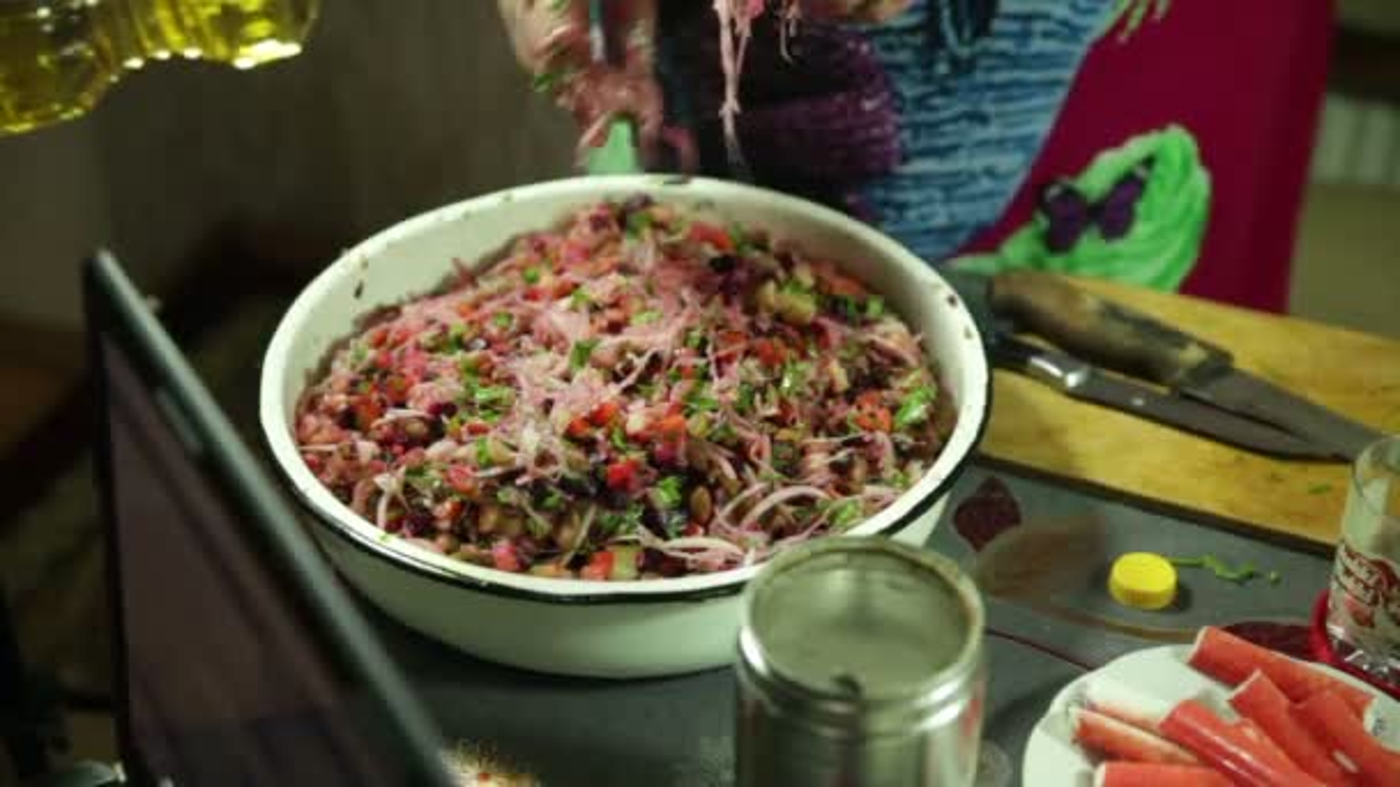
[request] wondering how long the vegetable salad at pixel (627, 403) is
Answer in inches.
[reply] Approximately 12.1 in.
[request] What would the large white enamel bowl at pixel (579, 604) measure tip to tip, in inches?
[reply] Approximately 12.4 in.
